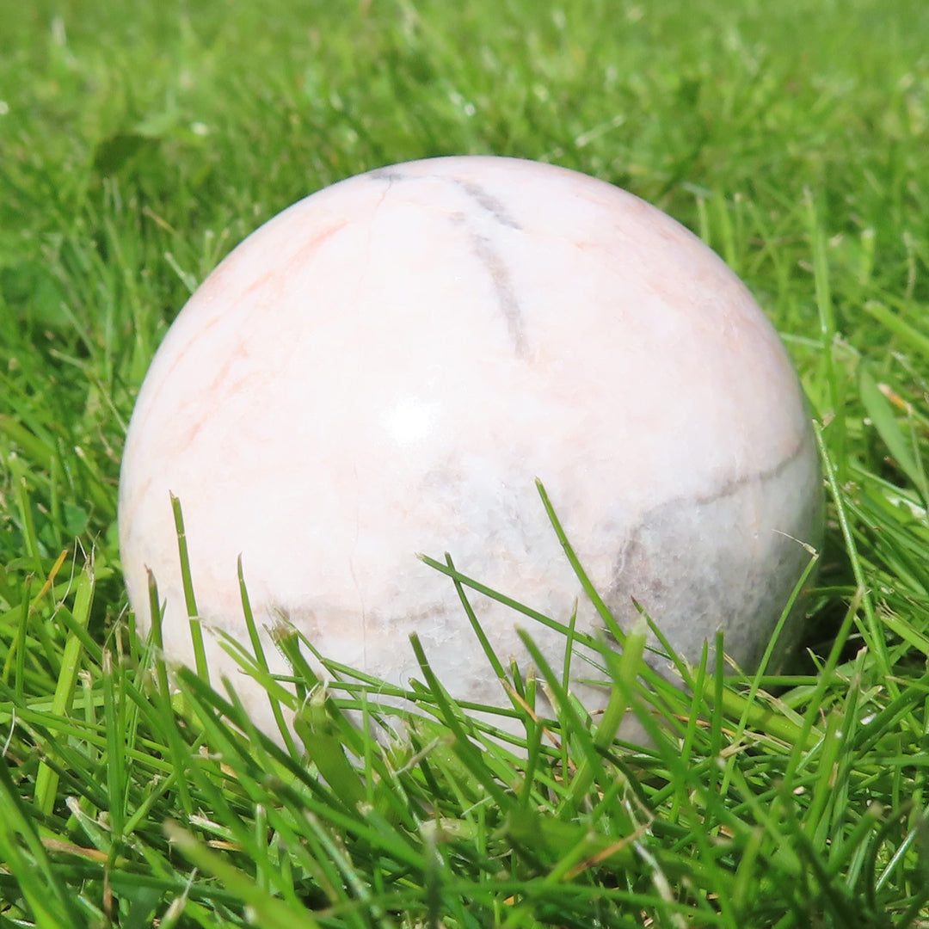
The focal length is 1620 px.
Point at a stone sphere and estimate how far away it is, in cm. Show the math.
Location: (459, 430)
Endpoints: (130, 436), (804, 425)
Size in pixels = √((804 - 130)² + (436 - 425)²) = 674 px
Physical size ≈ 9.7 cm
Distance from the camera = focal length × physical size / size in pixels = 1620 × 9.7 / 674 = 23.3 cm
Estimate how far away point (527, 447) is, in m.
0.227
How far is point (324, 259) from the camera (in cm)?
24.2
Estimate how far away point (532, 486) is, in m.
0.227
